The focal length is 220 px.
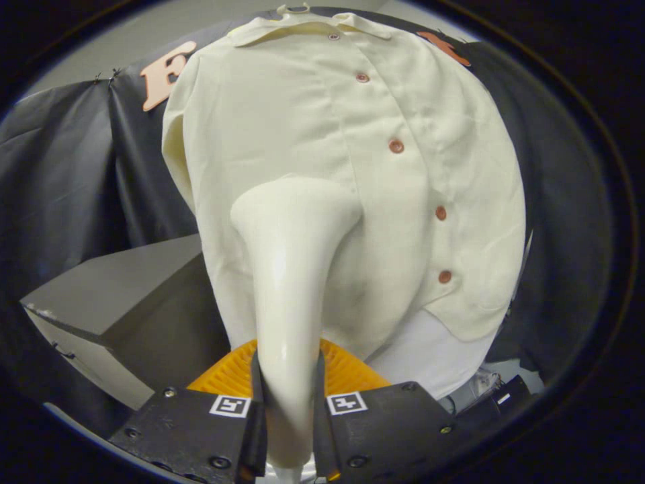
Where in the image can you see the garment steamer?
[286, 282]

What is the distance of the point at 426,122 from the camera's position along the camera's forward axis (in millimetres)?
171

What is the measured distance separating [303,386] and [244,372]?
0.032 m

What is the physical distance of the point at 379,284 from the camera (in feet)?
0.669

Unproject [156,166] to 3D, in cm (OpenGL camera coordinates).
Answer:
(-50.1, 28.3, -50.4)

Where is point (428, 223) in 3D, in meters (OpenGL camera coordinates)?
(0.104, 0.021, -0.198)

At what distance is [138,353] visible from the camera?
0.333 ft

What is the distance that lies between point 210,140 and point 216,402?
0.774ft

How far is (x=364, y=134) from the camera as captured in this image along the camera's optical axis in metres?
0.176

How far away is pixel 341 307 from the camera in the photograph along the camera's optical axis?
209mm

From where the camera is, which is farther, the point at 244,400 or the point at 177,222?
the point at 177,222

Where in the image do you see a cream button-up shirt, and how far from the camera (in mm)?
(273, 134), 177 mm

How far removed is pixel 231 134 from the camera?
0.578ft

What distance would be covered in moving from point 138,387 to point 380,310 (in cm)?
24.7

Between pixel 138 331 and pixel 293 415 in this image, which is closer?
pixel 293 415

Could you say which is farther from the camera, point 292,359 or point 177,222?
point 177,222

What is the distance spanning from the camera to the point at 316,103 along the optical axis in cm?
17.0

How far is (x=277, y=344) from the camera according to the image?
0.100 meters

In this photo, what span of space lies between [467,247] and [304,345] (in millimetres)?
208
